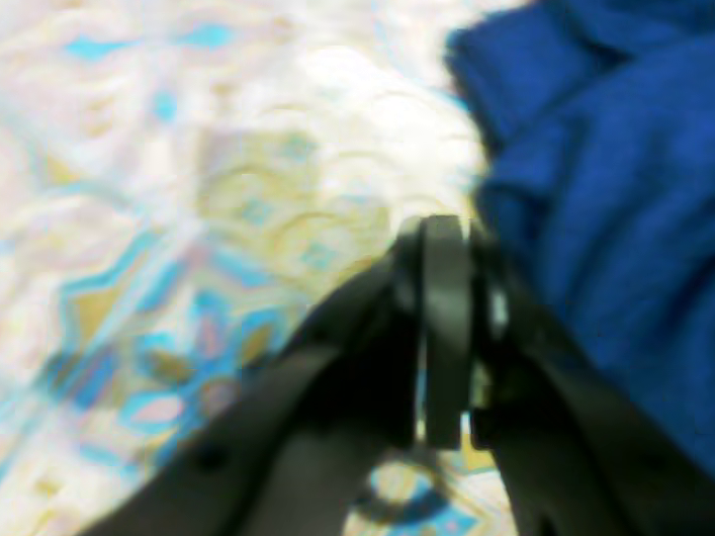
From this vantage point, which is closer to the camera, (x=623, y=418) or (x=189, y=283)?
(x=623, y=418)

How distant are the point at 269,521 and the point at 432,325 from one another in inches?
1.70

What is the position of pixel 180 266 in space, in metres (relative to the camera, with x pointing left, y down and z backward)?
(0.061, 0.000, -0.207)

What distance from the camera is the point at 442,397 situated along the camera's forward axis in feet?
0.320

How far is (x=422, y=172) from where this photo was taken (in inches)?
8.20

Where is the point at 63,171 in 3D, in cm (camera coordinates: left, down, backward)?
(10.0, -3.3, -21.0)

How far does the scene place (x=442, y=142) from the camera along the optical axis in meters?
0.209

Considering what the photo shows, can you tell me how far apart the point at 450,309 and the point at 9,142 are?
184 mm

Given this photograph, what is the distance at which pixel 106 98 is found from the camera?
0.691 feet

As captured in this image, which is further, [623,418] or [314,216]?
[314,216]

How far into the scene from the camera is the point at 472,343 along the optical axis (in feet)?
0.314

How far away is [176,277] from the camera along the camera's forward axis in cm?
20.7

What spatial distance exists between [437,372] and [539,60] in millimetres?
154

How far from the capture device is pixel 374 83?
0.690 feet

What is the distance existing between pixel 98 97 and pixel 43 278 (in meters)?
0.066

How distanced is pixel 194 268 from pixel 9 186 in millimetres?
67

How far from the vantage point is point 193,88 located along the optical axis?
0.691 ft

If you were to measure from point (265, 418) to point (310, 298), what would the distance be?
135 mm

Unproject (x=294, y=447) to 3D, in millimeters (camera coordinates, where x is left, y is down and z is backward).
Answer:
(7, 22, -69)

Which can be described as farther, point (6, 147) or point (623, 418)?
point (6, 147)

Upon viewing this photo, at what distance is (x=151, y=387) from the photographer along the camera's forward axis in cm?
20.5
